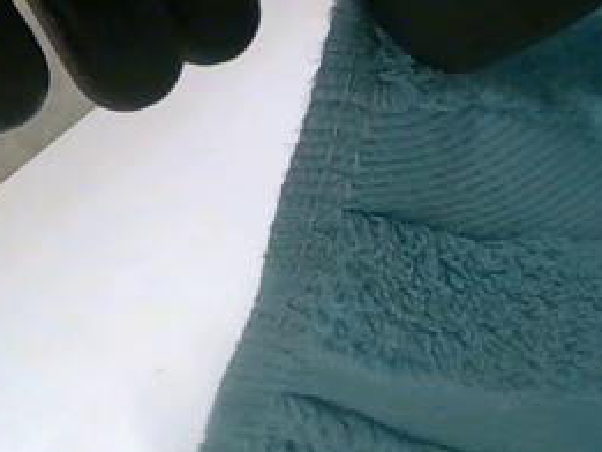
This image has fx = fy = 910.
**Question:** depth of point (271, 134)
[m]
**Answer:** about 0.487 metres

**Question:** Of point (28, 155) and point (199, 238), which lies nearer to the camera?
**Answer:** point (199, 238)

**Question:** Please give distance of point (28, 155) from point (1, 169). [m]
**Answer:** about 0.024 metres

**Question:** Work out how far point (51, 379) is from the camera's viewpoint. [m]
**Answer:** about 0.417 metres

